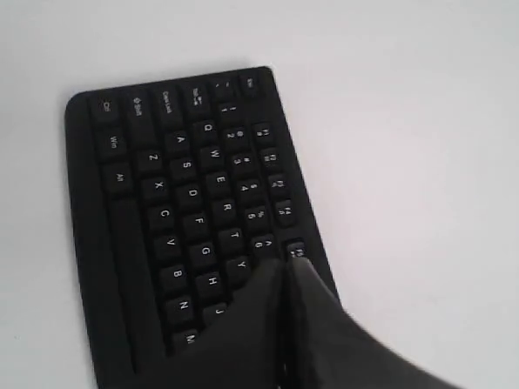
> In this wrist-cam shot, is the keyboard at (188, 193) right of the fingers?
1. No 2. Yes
1
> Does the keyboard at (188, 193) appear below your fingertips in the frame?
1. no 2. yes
1
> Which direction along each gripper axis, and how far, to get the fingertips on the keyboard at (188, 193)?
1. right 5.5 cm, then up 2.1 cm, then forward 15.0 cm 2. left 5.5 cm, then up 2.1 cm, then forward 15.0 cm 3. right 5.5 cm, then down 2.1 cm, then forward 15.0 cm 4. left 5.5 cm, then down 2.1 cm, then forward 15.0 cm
4
